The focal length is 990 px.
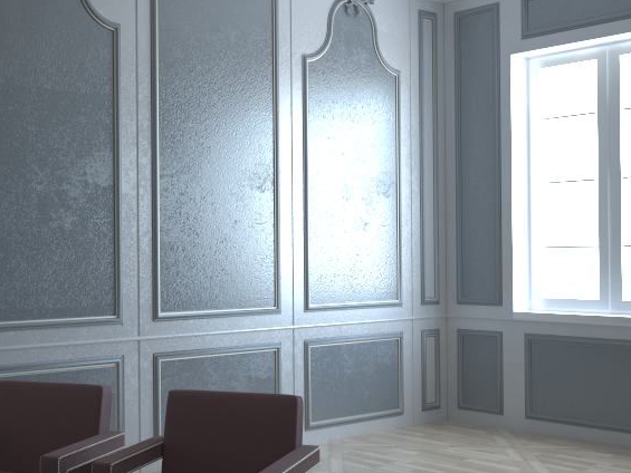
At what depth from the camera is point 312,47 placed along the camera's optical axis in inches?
221

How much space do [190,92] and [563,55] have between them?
2.35 metres

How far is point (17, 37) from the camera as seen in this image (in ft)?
14.2

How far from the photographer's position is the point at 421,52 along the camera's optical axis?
6.26m

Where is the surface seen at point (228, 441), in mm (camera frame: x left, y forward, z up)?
(276, 3120, -650)

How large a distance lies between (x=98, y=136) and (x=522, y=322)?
2819 millimetres

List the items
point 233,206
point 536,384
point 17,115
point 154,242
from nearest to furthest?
point 17,115
point 154,242
point 233,206
point 536,384

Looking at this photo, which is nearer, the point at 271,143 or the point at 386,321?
the point at 271,143

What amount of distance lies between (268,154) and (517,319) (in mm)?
1851

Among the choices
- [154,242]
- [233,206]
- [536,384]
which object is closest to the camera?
[154,242]

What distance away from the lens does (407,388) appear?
20.1 feet

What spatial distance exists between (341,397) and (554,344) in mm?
1271

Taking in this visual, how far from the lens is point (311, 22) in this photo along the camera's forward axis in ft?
18.4

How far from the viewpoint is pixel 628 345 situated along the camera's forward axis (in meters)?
5.52

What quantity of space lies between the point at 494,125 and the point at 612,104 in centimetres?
70

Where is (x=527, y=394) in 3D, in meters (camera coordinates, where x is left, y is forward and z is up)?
(-1.24, 5.96, -0.93)

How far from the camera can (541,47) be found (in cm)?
593

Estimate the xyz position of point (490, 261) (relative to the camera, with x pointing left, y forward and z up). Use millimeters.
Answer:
(-1065, 6173, -154)

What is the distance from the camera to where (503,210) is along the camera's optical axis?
241 inches

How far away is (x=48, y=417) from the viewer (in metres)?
3.34

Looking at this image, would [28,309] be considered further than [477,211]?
No

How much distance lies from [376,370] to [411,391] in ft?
1.16
